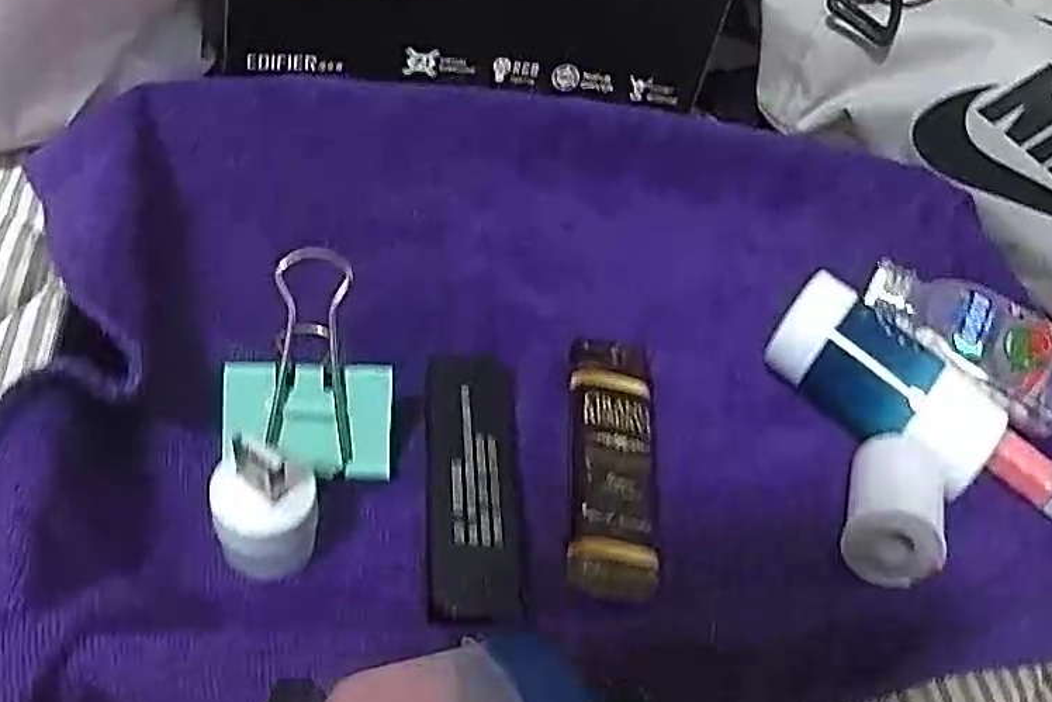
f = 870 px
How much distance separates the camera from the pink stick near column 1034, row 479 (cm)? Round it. 25
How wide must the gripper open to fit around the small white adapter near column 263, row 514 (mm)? 23
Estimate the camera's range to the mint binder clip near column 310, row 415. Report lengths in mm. 204
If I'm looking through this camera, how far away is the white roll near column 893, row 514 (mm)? 203
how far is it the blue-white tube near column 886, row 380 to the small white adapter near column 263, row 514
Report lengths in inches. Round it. 7
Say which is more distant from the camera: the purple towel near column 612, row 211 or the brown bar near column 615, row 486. purple towel
